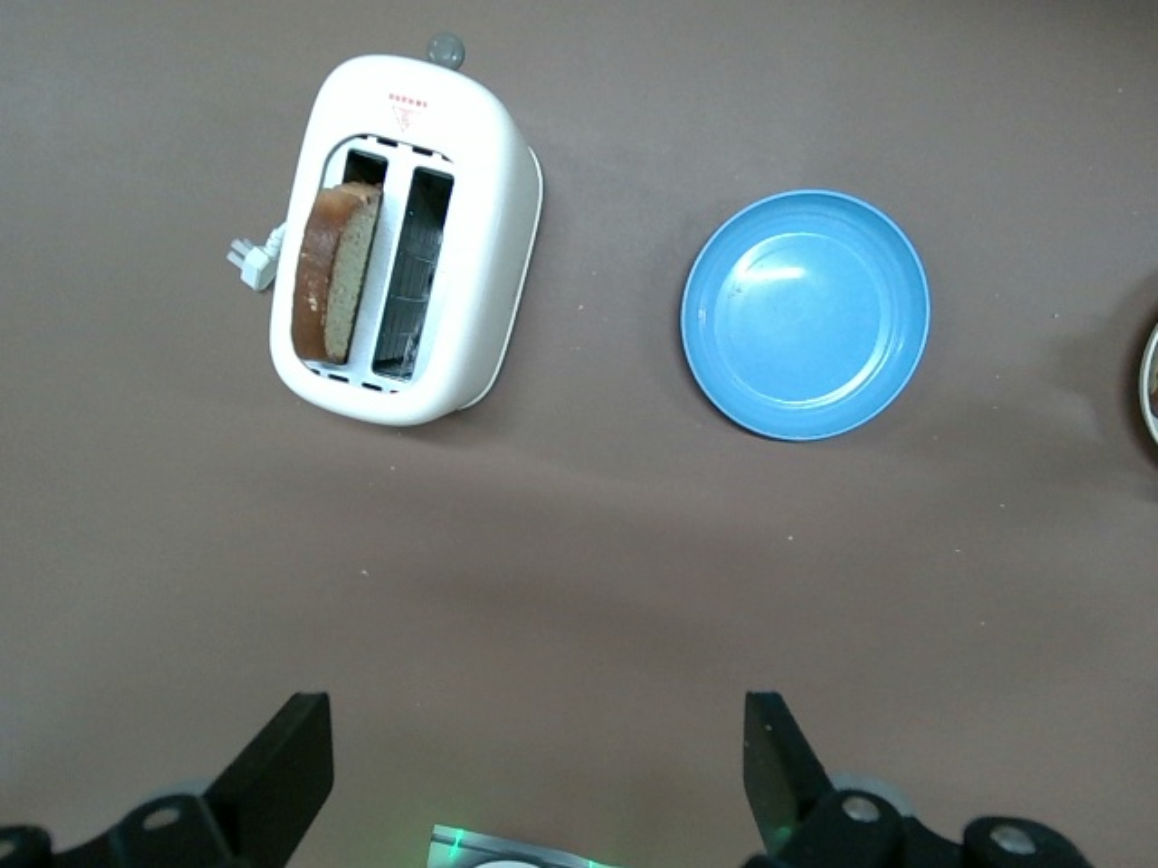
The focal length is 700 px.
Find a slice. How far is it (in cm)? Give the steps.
Position in the image: (344, 217)
Edges: (312, 359), (350, 184)
Apparent size = sqrt((350 - 312)**2 + (359 - 184)**2) = 179 px
Real size ~ 10.2 cm
Depth = focal length * real size / apparent size = 700 * 10.2 / 179 = 39.9 cm
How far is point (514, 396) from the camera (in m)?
0.599
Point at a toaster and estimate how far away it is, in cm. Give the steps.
Position in the image: (400, 125)
Edges: (363, 420), (447, 68)
Apparent size = sqrt((447 - 363)**2 + (420 - 68)**2) = 362 px
Real size ~ 21.7 cm
Depth = focal length * real size / apparent size = 700 * 21.7 / 362 = 42.0 cm
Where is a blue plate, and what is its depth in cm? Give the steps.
Position in the image: (806, 297)
Edges: (806, 190), (806, 438)
Apparent size = 438 - 190 = 248 px
Real size ~ 19.7 cm
Depth = focal length * real size / apparent size = 700 * 19.7 / 248 = 55.6 cm
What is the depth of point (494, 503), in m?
0.616
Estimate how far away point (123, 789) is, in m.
0.679
